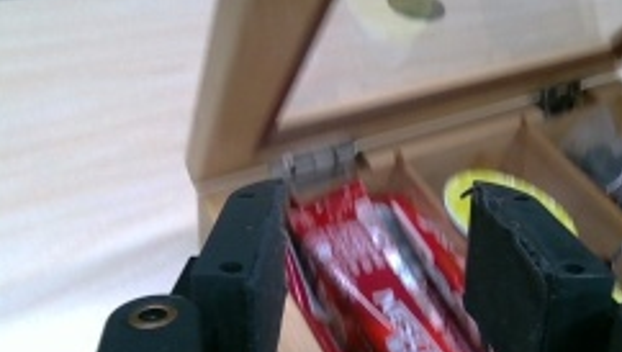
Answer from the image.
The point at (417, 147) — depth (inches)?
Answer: 9.0 inches
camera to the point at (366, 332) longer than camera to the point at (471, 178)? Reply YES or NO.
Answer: NO
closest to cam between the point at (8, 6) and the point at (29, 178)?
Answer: the point at (29, 178)
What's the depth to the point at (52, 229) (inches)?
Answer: 10.6 inches
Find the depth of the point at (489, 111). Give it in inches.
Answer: 9.7 inches
